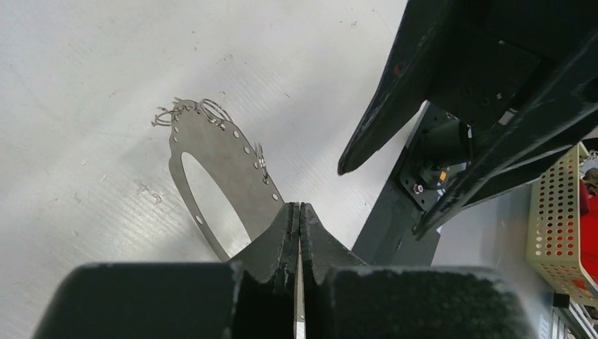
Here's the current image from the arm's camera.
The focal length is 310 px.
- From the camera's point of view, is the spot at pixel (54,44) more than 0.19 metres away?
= yep
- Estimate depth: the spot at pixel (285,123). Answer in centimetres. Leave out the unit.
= 34.8
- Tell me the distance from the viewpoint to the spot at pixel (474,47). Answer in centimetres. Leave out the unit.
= 14.0
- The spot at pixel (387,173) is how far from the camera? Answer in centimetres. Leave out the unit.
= 41.1
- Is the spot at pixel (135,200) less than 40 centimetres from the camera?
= yep
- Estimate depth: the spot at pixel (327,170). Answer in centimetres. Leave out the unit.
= 36.1
